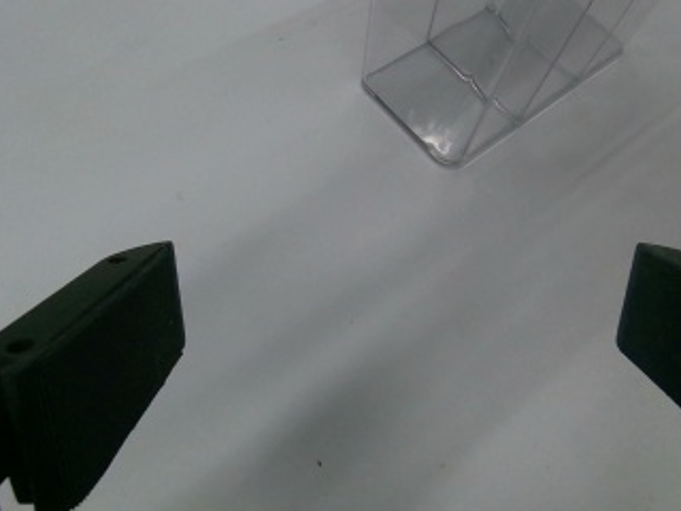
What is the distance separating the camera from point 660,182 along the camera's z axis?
0.19m

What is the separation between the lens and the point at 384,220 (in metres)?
0.18

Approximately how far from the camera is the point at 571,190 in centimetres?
18.6

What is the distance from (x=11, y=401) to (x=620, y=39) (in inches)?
10.67

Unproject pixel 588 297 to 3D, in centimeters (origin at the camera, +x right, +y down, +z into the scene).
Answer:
(9.3, 1.6, 16.7)

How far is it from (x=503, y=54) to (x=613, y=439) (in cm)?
17.1

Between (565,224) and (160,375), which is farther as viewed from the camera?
(565,224)

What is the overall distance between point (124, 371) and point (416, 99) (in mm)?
167

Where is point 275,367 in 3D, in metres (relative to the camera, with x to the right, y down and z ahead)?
(-0.021, 0.037, 0.154)

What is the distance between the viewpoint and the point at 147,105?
194 millimetres

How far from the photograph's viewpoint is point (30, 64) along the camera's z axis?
199mm

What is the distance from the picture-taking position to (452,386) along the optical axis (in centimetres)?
15.3

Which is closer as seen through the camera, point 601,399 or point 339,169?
point 601,399

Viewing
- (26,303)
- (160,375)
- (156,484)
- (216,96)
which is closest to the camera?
(160,375)

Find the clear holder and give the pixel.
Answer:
(488,81)

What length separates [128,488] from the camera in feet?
0.46

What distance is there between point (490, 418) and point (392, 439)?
0.110ft

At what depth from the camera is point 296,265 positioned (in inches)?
6.63
